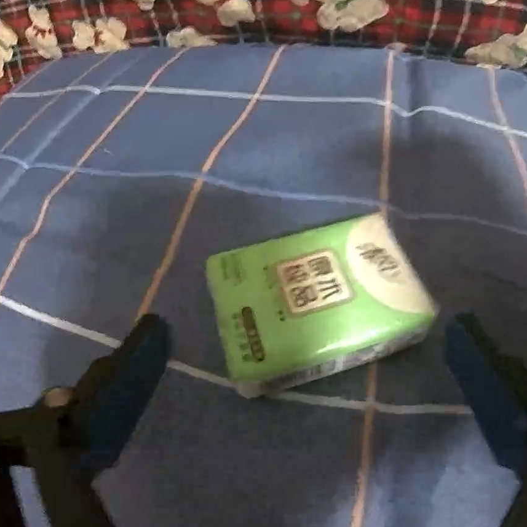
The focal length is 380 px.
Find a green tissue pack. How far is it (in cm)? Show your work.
Position in the image: (311, 304)
Edges: (220, 330), (418, 278)
Size in pixels = √((418 - 220)² + (330 - 278)²) = 205 px
Real size ≈ 6.7 cm
Depth = focal length × real size / size in pixels = 380 × 6.7 / 205 = 12.4 cm
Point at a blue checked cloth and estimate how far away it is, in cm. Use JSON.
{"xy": [82, 210], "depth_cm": 17.4}
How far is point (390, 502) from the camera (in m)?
0.093
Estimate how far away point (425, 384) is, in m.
0.120
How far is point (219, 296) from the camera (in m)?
0.120
